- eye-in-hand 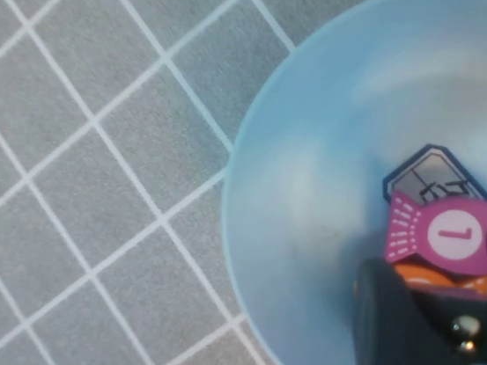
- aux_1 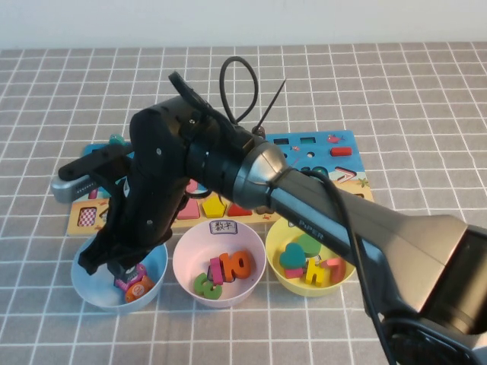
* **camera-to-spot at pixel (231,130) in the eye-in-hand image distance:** 19.7 centimetres.
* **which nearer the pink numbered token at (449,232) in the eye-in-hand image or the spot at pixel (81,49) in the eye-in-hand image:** The pink numbered token at (449,232) in the eye-in-hand image.
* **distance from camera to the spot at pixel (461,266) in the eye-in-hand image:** 16.1 centimetres.
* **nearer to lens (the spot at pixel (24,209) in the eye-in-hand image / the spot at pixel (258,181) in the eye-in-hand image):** The spot at pixel (258,181) in the eye-in-hand image.
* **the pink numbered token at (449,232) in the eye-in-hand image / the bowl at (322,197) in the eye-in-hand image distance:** 4.3 centimetres.
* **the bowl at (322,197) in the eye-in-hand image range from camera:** 18.3 centimetres.
